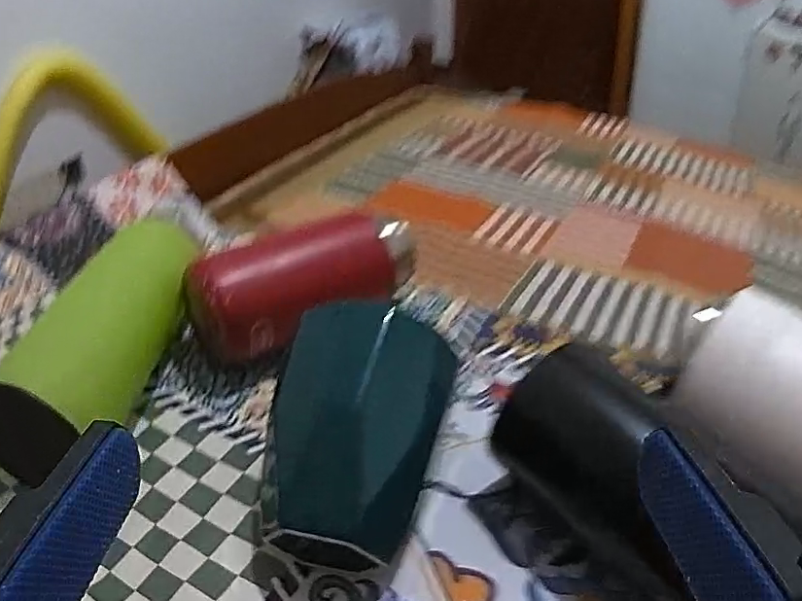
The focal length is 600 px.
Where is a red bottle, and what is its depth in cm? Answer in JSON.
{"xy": [249, 293], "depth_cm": 29.2}
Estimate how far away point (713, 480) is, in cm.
8.4
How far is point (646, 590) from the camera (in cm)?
17.5
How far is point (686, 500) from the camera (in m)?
0.09
